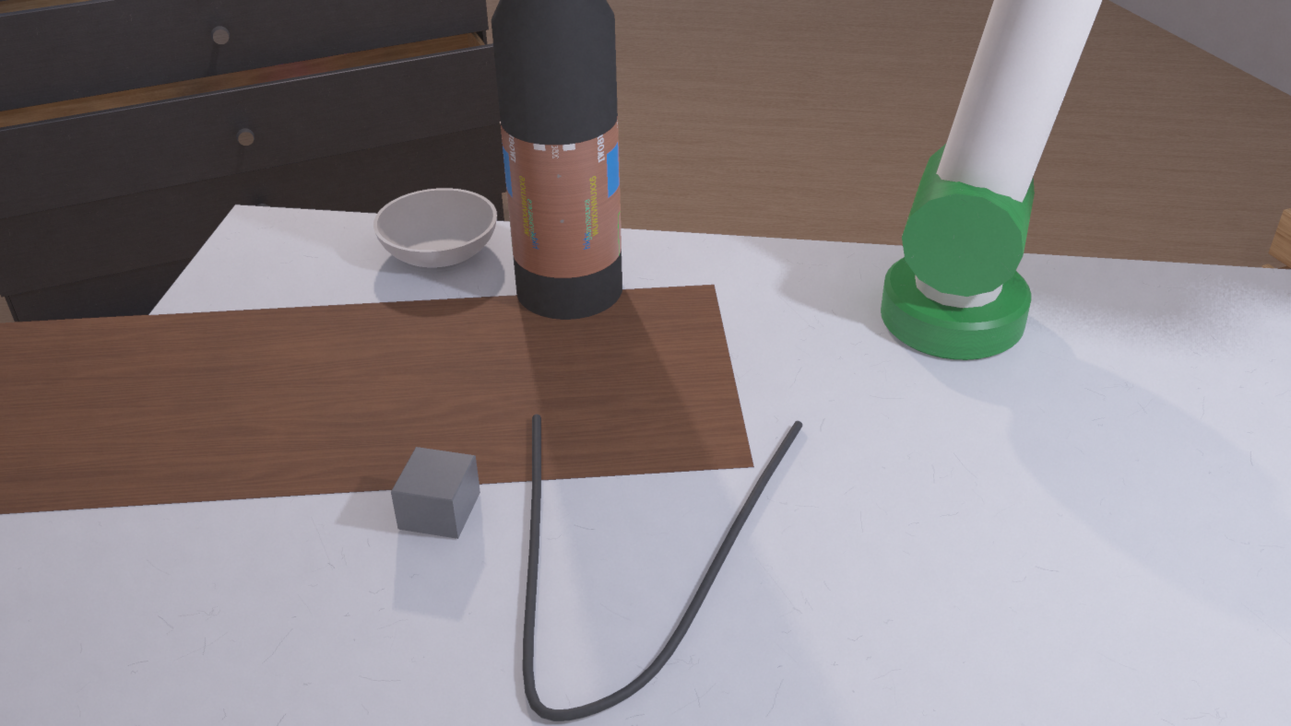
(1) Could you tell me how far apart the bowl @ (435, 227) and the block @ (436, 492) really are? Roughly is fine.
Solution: Best guess: 15 inches.
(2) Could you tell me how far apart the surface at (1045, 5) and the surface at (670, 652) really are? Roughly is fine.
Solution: Best guess: 18 inches.
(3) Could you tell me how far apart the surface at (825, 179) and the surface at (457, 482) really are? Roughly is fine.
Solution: Best guess: 89 inches.
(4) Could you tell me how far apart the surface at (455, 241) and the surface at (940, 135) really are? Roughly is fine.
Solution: Best guess: 89 inches.
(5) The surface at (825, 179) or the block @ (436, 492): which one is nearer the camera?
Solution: The block @ (436, 492).
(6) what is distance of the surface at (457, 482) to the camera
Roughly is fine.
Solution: The surface at (457, 482) sits about 31 inches away.
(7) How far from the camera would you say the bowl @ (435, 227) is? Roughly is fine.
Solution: The depth is 43 inches.
